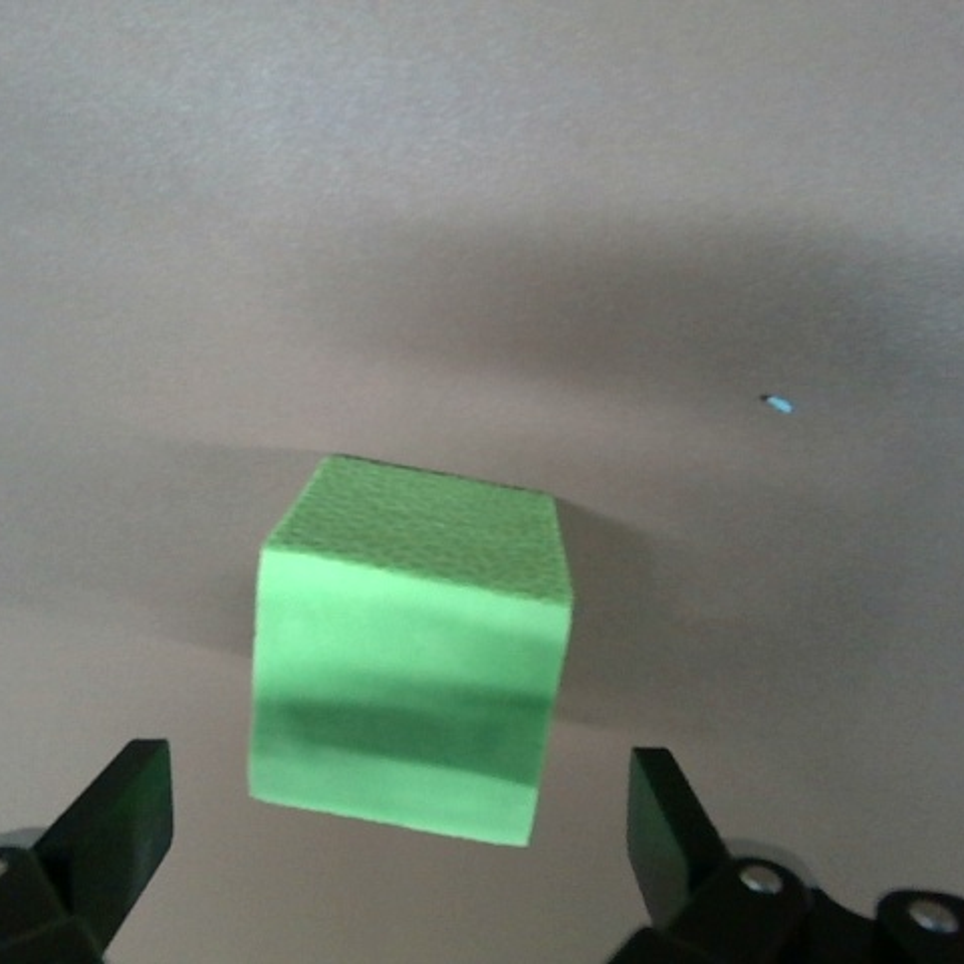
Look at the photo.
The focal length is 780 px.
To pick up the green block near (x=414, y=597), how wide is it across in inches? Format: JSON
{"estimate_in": 2.3}

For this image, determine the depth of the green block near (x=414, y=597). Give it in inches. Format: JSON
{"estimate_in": 5.8}

